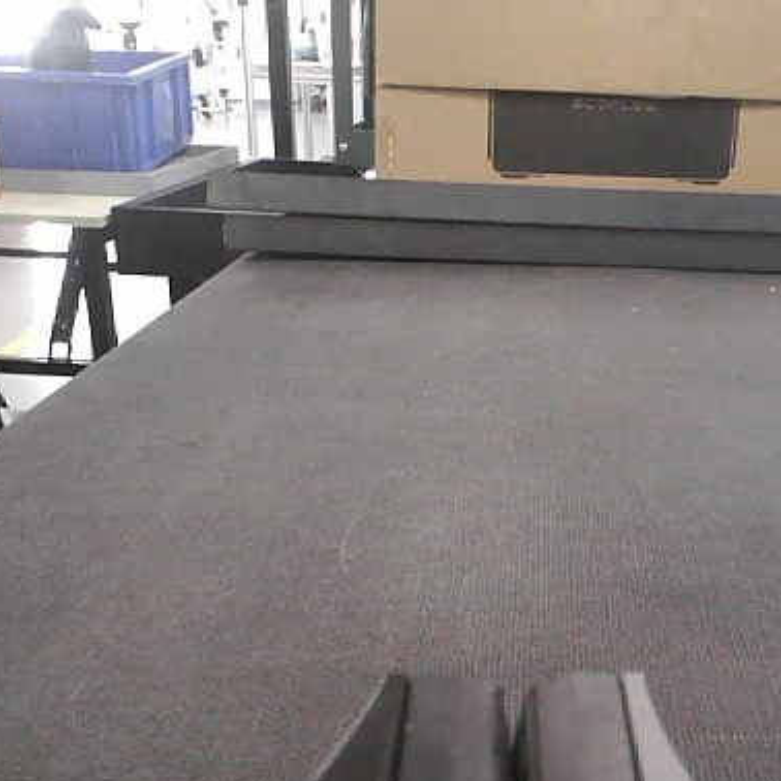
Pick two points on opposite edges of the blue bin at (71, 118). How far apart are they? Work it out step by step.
Actual size ≈ 13.4 cm
Endpoints: (71, 73), (71, 168)
Size in pixels = 168 − 73 = 95 px
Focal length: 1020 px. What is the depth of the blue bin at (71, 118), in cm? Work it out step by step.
Distance = focal length × actual size / size in pixels = 1020 × 13.4 / 95 = 143.9 cm
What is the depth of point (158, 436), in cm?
58.0
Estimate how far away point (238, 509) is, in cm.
49.6
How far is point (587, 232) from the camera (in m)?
1.00
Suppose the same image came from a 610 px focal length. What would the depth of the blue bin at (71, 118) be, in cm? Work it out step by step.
Distance = focal length × actual size / size in pixels = 610 × 13.4 / 95 = 86.0 cm
